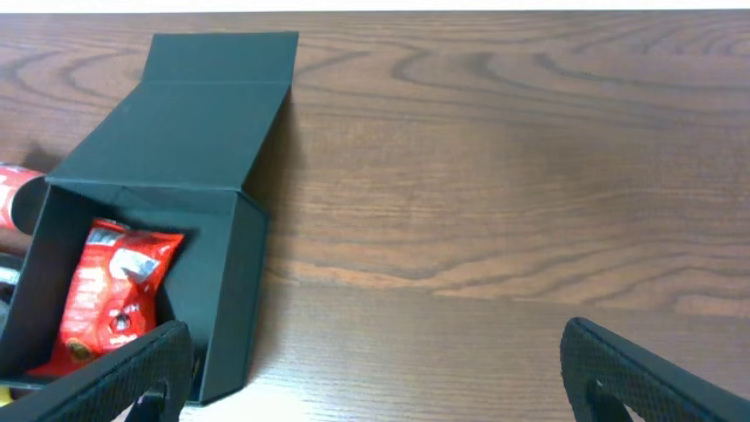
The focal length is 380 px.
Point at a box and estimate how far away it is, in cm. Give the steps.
Pixel: (155, 171)
Edge pixels: (48, 193), (266, 225)
Size in the image = √((266 - 48)² + (225 - 193)²) = 220 px
Physical size ≈ 20.8 cm
Depth = focal length · physical size / size in the image = 380 · 20.8 / 220 = 35.9 cm
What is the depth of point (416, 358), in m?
0.365
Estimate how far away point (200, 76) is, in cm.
48.1
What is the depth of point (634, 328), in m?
0.354
